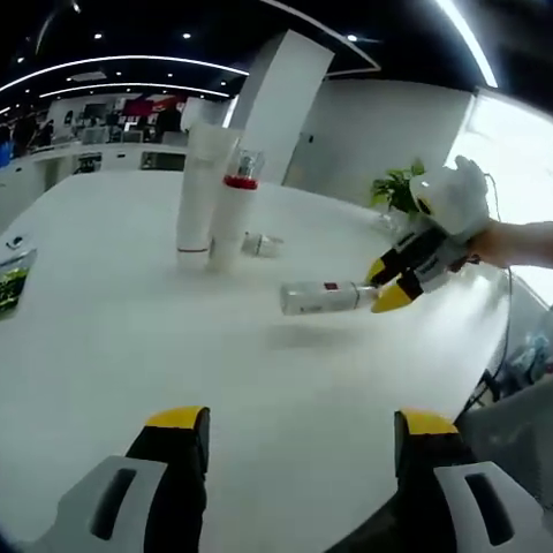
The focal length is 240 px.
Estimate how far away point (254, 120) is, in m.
2.010
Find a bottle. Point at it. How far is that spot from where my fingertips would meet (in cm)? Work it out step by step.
Where the fingertips would meet: pixel (299, 394), depth ≈ 12.4 cm
Bottle: pixel (301, 298), depth ≈ 24.6 cm
Forward = object depth − fingertip depth = 24.6 − 12.4 = 12.2 cm
Right of the fingertips ≈ 0.0 cm
Down from the fingertips ≈ -5.2 cm
Straight-line distance = √(forward² + right² + down²) = √(12.2² + 0.0² + (-5.2)²) = 13.3 cm
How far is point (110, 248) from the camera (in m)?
0.277
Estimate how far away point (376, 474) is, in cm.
15.7
